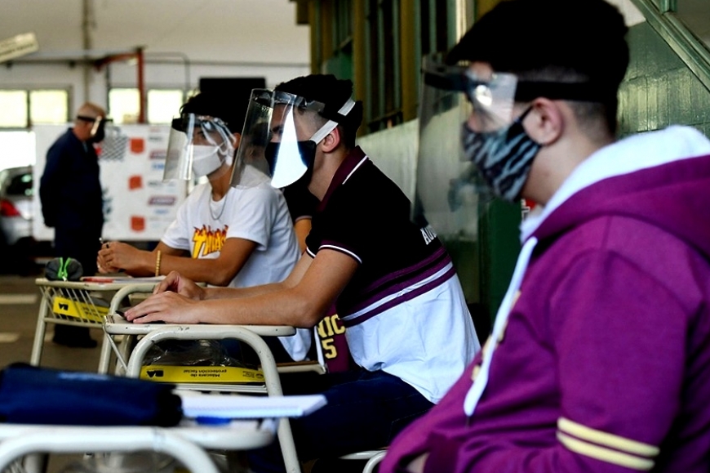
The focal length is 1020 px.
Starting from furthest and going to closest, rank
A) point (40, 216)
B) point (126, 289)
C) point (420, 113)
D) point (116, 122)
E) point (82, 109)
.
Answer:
1. point (116, 122)
2. point (40, 216)
3. point (82, 109)
4. point (126, 289)
5. point (420, 113)

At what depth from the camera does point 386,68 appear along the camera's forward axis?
850 cm

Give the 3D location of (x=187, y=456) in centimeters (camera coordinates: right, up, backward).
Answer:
(-23, -30, -142)

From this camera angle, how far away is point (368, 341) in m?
2.73

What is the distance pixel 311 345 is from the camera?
387cm

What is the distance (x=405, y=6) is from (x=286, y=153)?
444 centimetres

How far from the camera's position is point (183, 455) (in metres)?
1.41

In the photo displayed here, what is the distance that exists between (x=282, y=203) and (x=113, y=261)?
75cm

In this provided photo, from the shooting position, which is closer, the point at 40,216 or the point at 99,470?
the point at 99,470

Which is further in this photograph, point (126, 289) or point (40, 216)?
point (40, 216)

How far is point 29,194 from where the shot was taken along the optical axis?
51.3 feet

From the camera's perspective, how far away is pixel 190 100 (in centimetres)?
463

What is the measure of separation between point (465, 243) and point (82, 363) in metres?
3.11

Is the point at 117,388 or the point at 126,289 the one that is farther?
the point at 126,289

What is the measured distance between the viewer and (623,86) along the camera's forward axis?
361 centimetres

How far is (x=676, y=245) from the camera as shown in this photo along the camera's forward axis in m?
1.34

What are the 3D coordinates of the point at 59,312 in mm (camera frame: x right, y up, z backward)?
(-1157, -297, -3989)

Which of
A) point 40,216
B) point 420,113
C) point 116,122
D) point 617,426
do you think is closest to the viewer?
point 617,426

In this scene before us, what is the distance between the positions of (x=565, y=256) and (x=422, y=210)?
530mm

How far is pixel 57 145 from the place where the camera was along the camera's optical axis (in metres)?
7.83

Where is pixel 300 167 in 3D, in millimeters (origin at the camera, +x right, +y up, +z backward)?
(-164, 208, -3090)

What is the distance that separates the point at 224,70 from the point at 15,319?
11974 millimetres

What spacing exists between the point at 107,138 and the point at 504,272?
8307 millimetres
